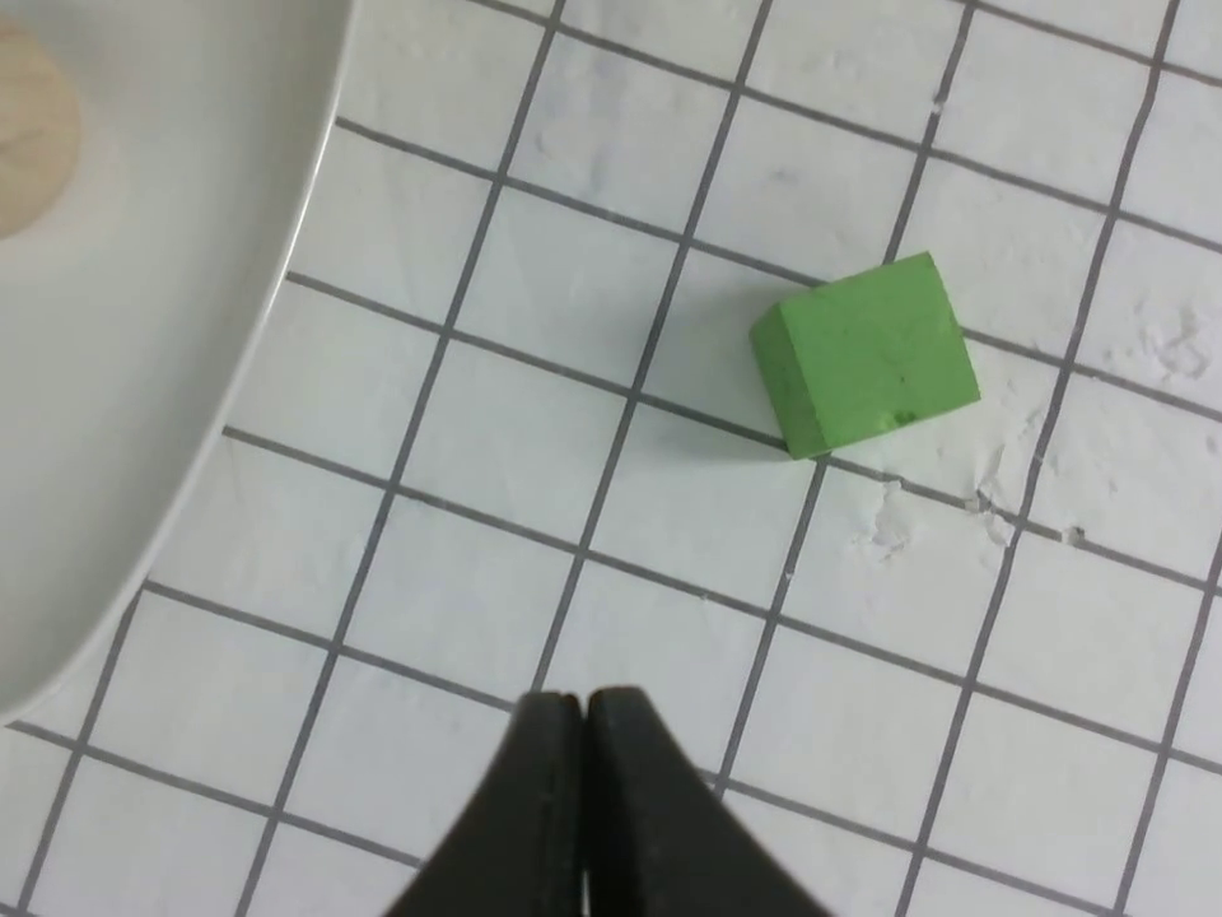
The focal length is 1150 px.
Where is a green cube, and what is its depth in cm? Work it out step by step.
Position in the image: (859, 341)
Endpoints: (766, 388), (958, 324)
Apparent size = √((958 − 766)² + (388 − 324)²) = 202 px
True size ≈ 4.5 cm
Distance = focal length × true size / apparent size = 1150 × 4.5 / 202 = 25.6 cm
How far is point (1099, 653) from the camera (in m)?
0.278
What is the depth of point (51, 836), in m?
0.273
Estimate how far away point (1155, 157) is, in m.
0.290
